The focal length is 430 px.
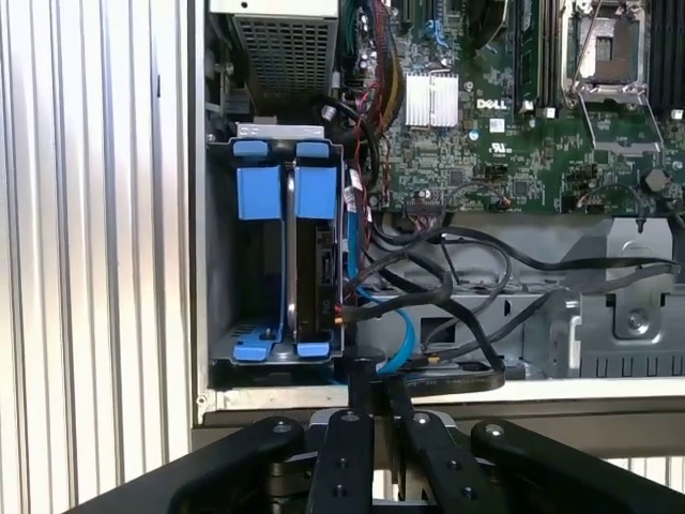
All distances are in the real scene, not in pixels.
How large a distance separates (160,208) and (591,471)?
14.09 inches

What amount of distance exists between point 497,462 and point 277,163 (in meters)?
0.175

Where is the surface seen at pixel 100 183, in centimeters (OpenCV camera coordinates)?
(-20.5, -6.7, 35.7)

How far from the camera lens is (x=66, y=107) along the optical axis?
0.352m

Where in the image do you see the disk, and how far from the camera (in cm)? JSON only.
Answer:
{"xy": [310, 268], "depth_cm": 22.5}

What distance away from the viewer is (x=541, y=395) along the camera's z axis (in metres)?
0.220

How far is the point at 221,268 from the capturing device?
25.4 cm

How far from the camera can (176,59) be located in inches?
14.21

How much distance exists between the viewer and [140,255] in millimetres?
362

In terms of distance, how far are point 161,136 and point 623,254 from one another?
0.372 meters

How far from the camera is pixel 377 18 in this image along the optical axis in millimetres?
284

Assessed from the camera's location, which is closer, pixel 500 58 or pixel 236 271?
pixel 236 271

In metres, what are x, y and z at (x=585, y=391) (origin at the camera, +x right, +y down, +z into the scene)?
(0.129, 0.068, 0.222)

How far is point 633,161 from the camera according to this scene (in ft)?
1.235

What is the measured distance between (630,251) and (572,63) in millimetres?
181

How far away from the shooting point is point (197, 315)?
8.14 inches

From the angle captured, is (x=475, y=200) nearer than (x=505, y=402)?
No

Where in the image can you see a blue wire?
(409, 335)
